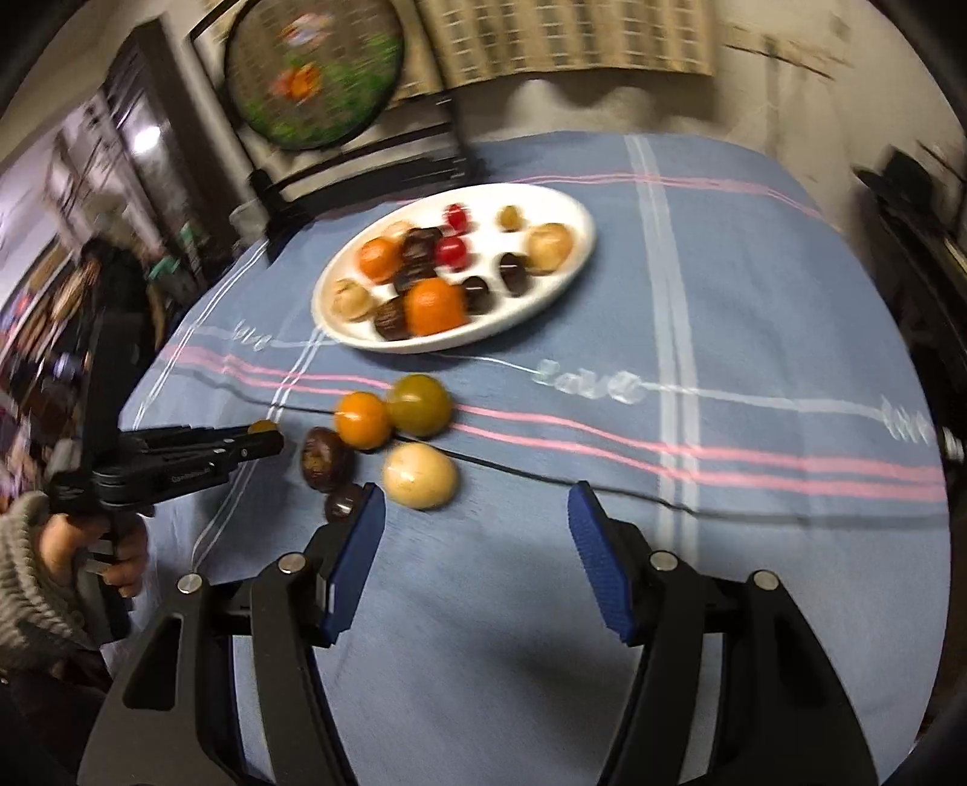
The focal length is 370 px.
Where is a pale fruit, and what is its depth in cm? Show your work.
Location: (421, 475)
Edges: (383, 465), (458, 490)
Apparent size = sqrt((458 - 383)**2 + (490 - 465)**2) = 79 px
Actual size ~ 4.3 cm
Distance from the camera = focal length * actual size / apparent size = 370 * 4.3 / 79 = 20.1 cm
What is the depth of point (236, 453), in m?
0.201
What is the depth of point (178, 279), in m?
1.496
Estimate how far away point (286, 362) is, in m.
0.327
